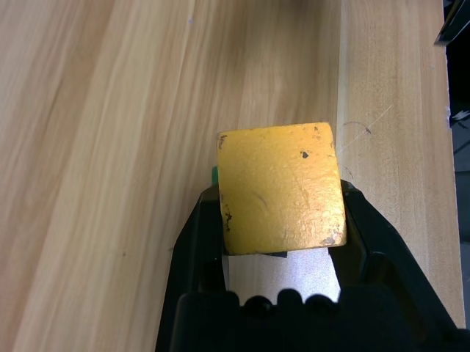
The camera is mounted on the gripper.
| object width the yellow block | 3.9 cm. |
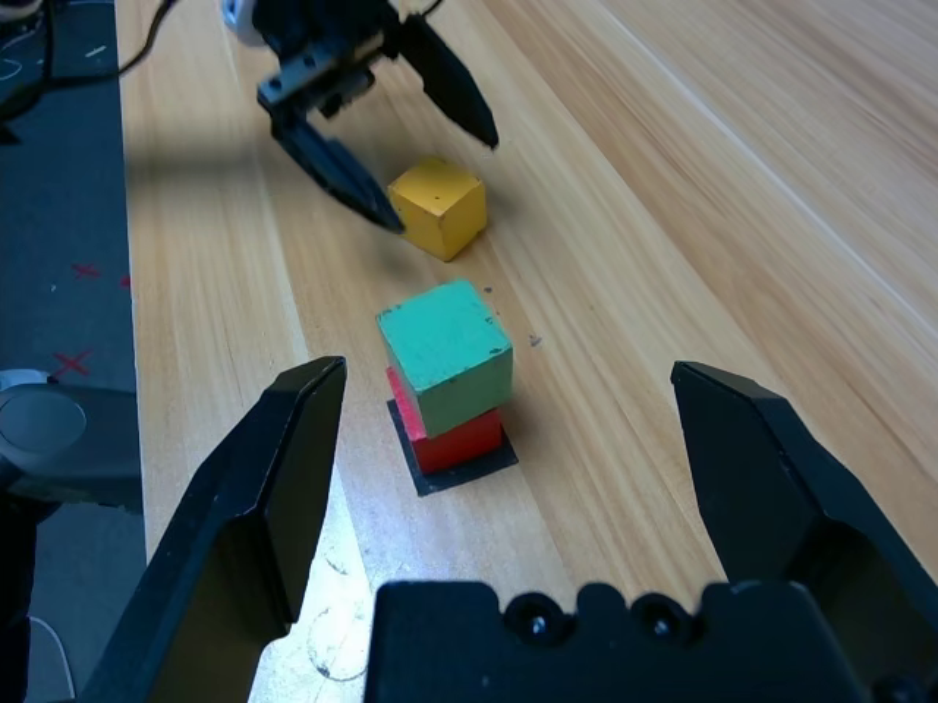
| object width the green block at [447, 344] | 4.2 cm. |
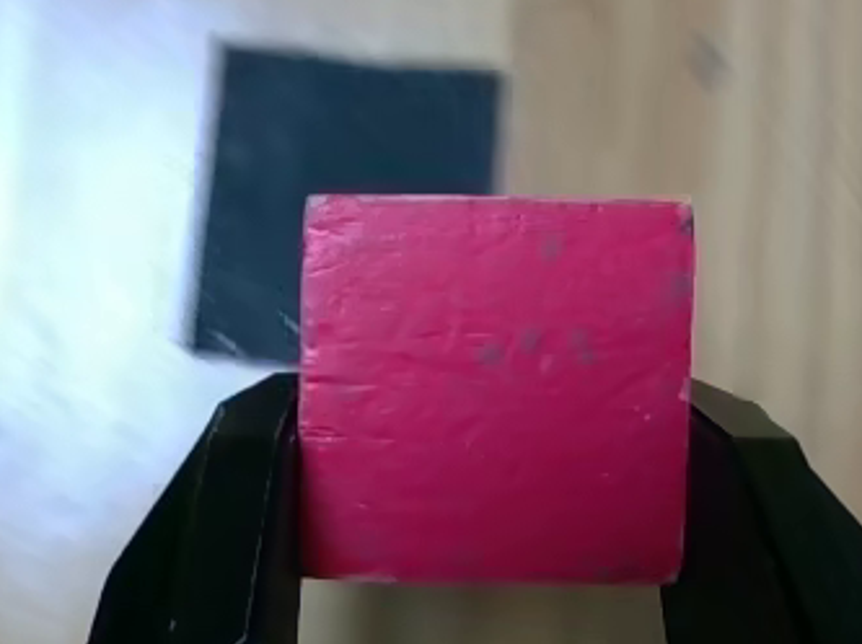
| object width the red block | 3.9 cm. |
